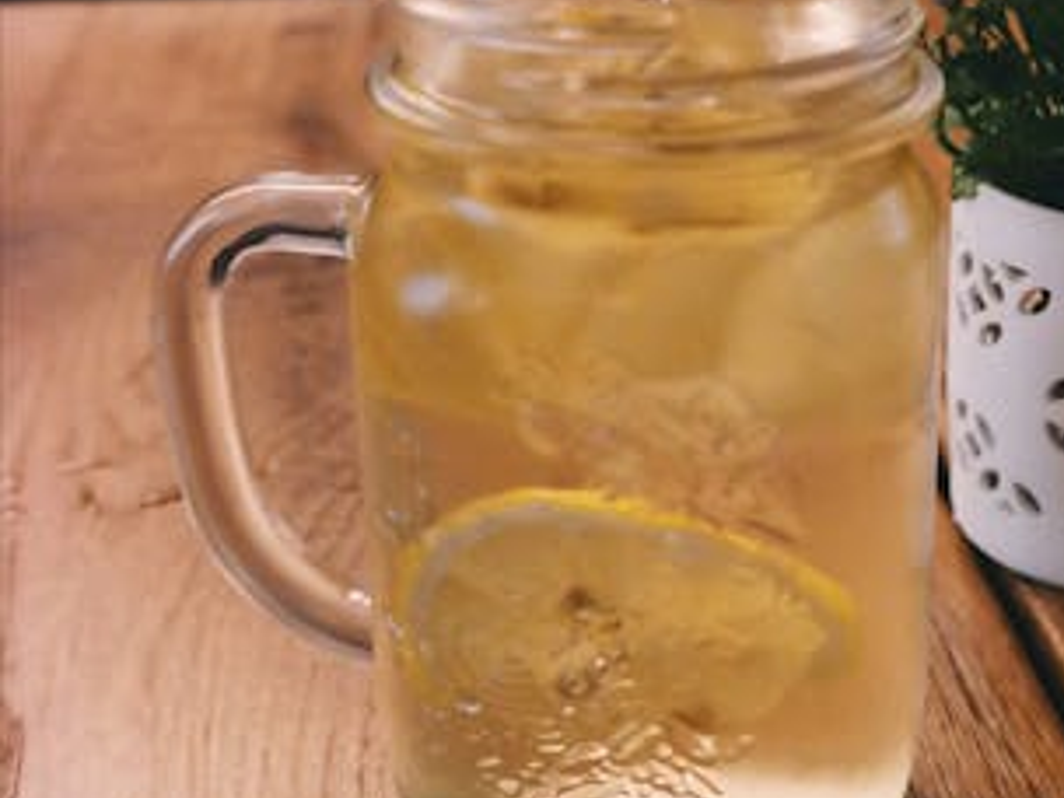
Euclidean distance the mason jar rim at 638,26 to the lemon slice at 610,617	78 millimeters
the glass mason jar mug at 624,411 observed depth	441 millimeters
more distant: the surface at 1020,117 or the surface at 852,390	the surface at 1020,117
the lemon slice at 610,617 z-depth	443 millimeters
